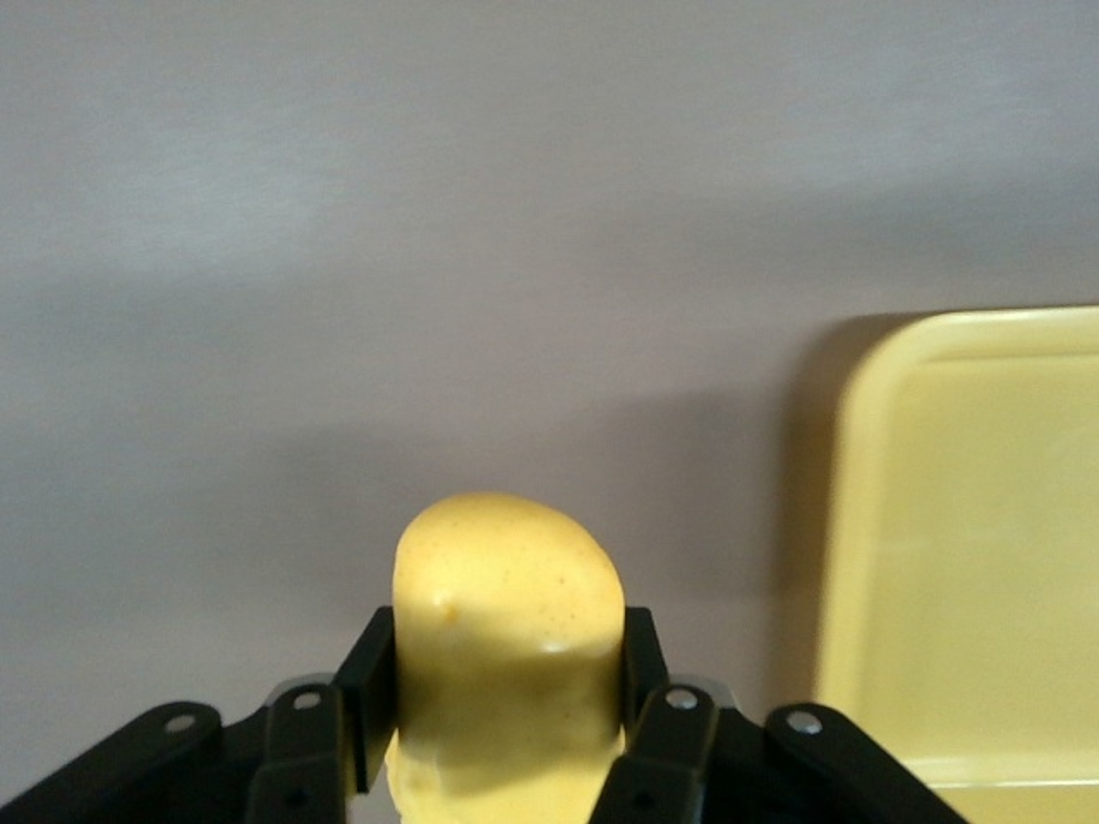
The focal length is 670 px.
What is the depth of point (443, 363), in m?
0.261
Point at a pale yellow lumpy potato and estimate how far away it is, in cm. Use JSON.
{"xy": [509, 605], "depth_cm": 12.8}
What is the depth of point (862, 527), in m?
0.262
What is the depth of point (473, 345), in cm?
25.9
